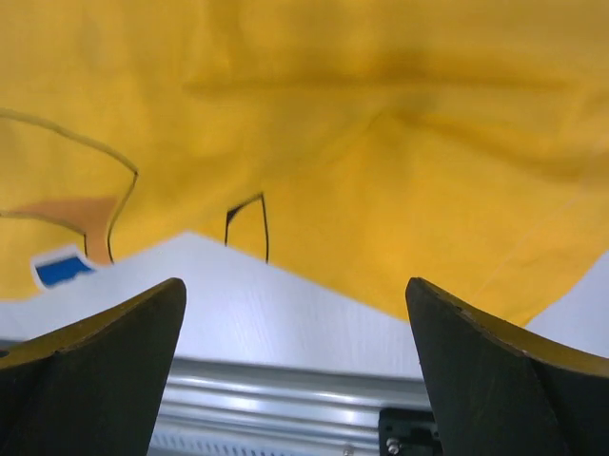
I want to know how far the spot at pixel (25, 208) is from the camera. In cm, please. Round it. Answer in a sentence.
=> In this image, the depth of the spot at pixel (25, 208) is roughly 30 cm.
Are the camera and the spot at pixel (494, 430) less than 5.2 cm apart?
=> No
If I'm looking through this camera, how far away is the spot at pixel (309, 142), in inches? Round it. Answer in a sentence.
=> The estimated depth of the spot at pixel (309, 142) from the camera is 9 in.
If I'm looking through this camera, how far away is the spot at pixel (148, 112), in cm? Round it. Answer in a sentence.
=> The spot at pixel (148, 112) lies at roughly 23 cm from the camera.
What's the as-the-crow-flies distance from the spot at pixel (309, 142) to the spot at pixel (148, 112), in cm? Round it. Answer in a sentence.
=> The distance separating the spot at pixel (309, 142) and the spot at pixel (148, 112) is roughly 10 cm.
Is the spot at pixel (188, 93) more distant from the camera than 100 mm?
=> Yes
